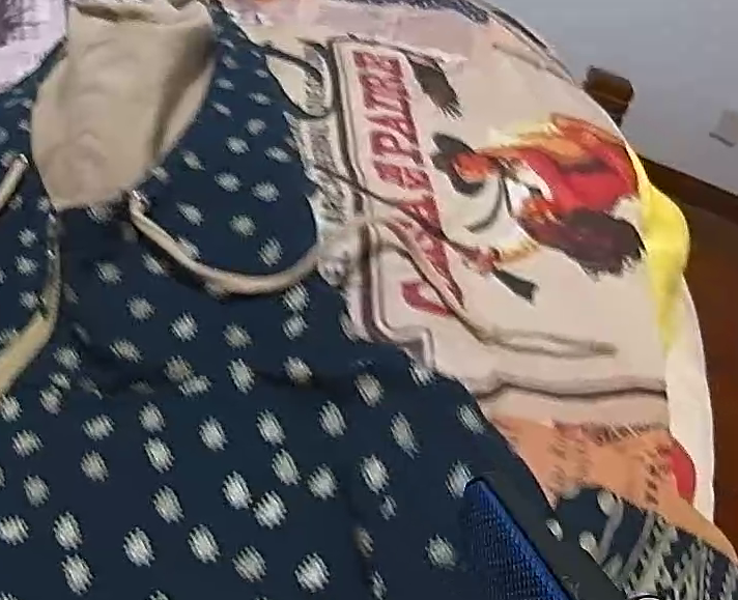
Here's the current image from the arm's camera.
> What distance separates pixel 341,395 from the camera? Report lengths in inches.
Roughly 10.4 inches from the viewpoint.
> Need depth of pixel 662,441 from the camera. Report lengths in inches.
Estimated at 11.4 inches.
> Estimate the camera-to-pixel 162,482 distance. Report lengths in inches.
I'd estimate 9.0 inches.
